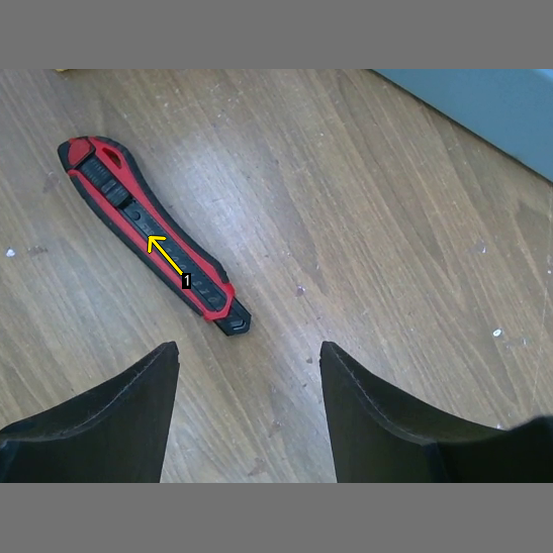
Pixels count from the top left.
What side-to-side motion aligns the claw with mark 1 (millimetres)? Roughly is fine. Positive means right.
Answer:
-64
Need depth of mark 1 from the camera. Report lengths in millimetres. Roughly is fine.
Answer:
246
